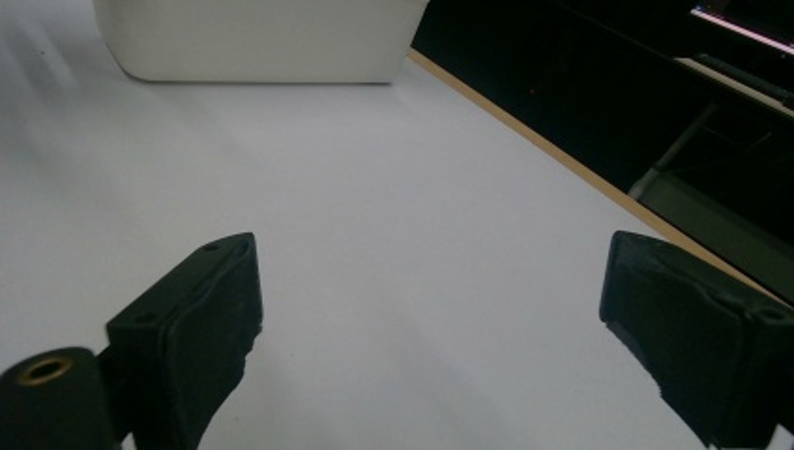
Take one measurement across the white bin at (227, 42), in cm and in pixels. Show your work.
True span: about 25.7 cm
Edge pixels: (105, 41), (409, 41)
Apparent span = 409 - 105 = 304 px
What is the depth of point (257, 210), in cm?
23.4
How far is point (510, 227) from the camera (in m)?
0.313
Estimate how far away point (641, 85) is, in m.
1.629
